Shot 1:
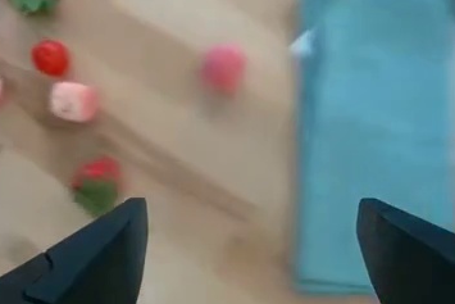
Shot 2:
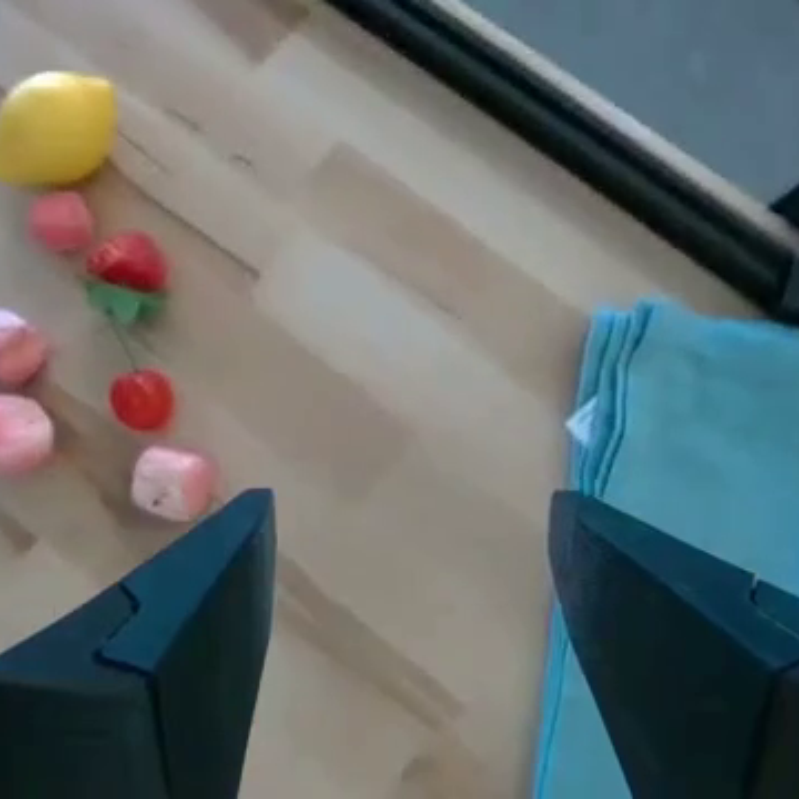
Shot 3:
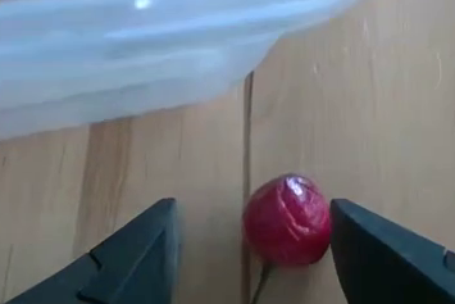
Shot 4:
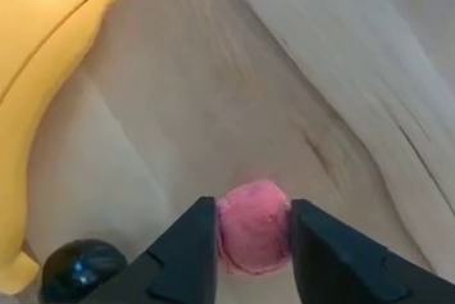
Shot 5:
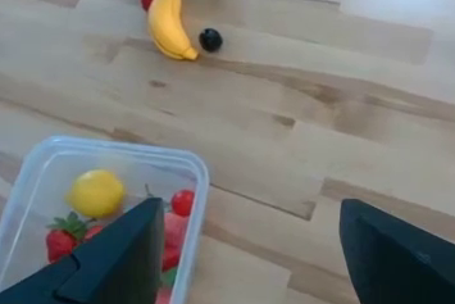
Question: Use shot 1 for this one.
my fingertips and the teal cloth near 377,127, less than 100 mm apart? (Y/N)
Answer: N

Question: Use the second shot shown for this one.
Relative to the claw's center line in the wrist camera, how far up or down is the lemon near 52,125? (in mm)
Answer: up: 56 mm

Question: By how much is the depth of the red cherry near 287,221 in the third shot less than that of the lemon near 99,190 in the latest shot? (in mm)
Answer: 269 mm

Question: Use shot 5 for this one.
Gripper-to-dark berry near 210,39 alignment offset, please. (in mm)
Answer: left: 25 mm, up: 5 mm

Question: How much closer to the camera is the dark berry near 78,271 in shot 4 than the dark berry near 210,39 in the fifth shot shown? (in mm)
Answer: 327 mm

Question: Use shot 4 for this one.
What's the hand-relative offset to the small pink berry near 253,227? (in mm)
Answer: left: 3 mm, down: 3 mm, back: 0 mm

